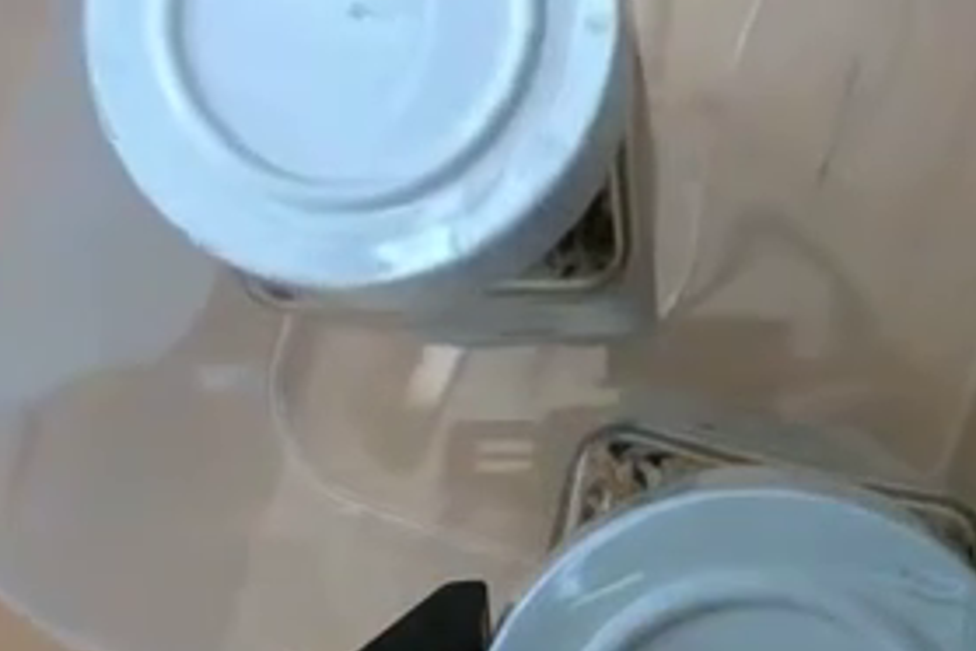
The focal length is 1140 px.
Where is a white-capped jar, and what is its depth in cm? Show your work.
Pixel: (362, 54)
Opposite edges: (89, 73), (638, 73)
Size in pixels = 638 − 89 = 549 px
Physical size ≈ 4.4 cm
Depth = focal length × physical size ÷ size in pixels = 1140 × 4.4 ÷ 549 = 9.1 cm
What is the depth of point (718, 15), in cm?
20.0
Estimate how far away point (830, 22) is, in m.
0.199
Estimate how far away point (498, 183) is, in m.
0.091
